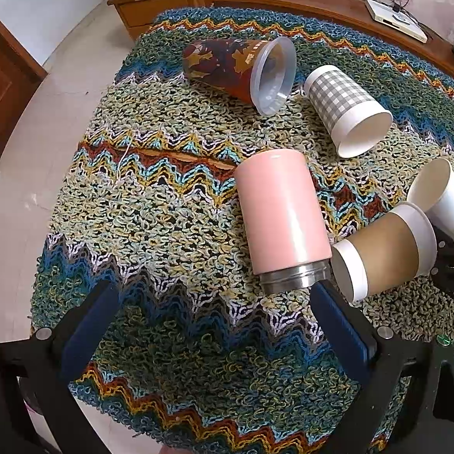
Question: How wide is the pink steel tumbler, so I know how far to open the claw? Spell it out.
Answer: Six centimetres.

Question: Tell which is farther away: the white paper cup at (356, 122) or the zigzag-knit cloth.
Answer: The zigzag-knit cloth.

